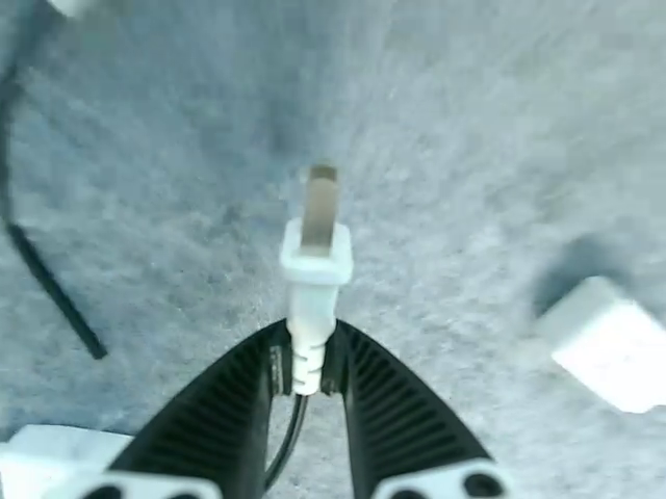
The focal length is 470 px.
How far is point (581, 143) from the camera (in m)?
0.150
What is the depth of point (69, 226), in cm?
15.8
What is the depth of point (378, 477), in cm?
8.1
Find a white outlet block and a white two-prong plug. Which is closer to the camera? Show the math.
White outlet block: at (609, 344), depth ~ 16.6 cm
White two-prong plug: at (314, 261), depth ~ 9.9 cm
Compare the depths: 9.9 < 16.6
Closer to the camera: white two-prong plug
